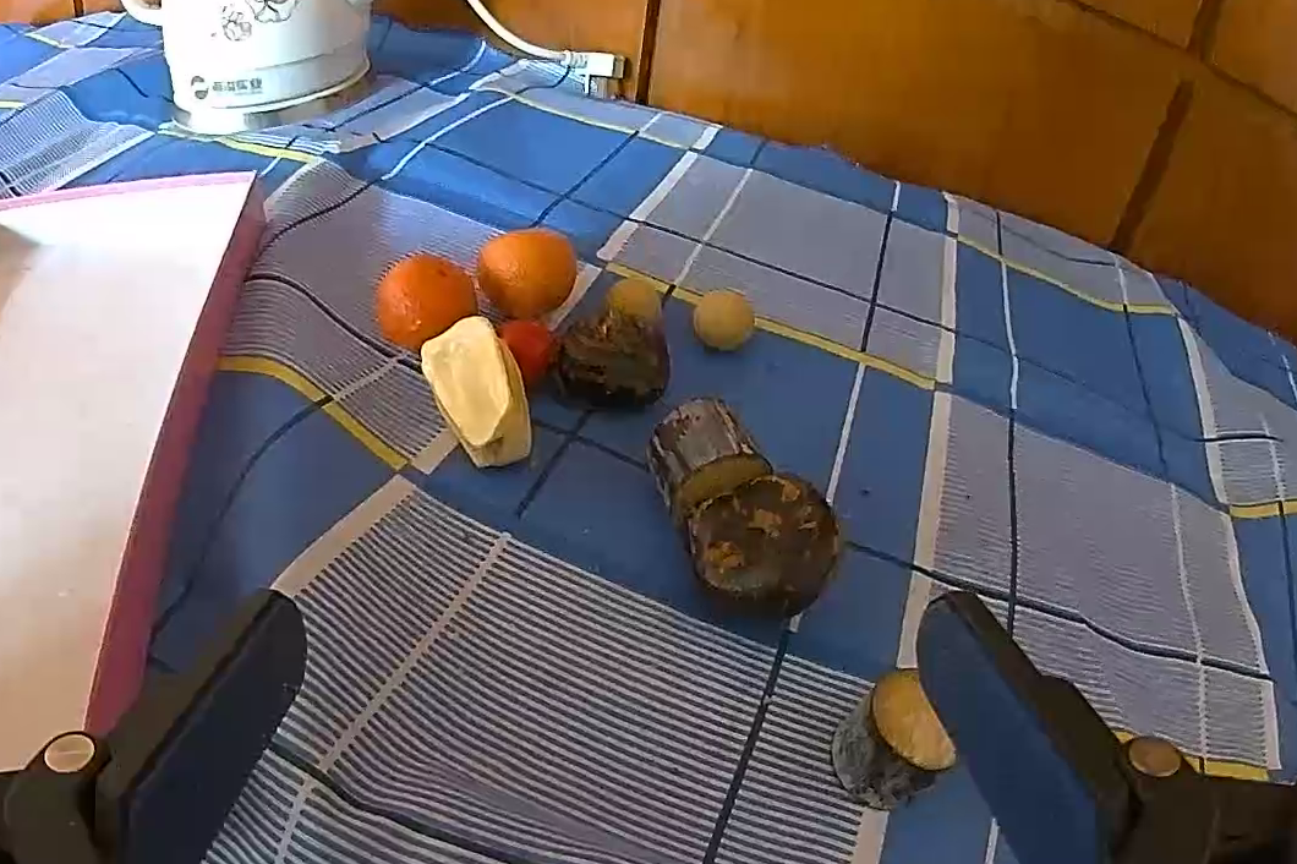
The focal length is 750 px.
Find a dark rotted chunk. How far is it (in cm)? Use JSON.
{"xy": [614, 359], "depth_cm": 28.2}
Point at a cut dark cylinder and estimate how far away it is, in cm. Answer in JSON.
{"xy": [893, 745], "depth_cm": 16.5}
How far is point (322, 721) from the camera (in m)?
0.160
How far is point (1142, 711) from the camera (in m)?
0.196
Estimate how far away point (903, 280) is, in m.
0.387
